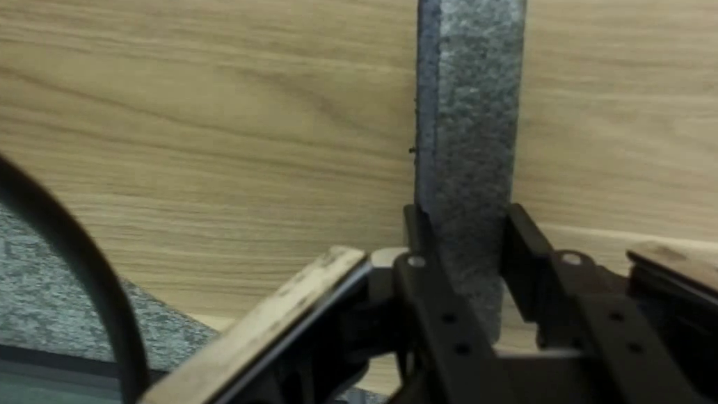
Camera distance of the spot at pixel <243, 288> (m)? Number only. 0.344
How far is the spot at pixel <211, 304> from me, looking through this camera (m)? Number only. 0.356
The spot at pixel <455, 212> vs the spot at pixel <42, 366>, which is nearer the lens? spot at pixel <455, 212>
Say the depth of the spot at pixel <288, 362>. Give it in m. Number only. 0.097
Going by depth from the camera, is the spot at pixel <32, 365> the nearer one relative to the spot at pixel <120, 19>? nope
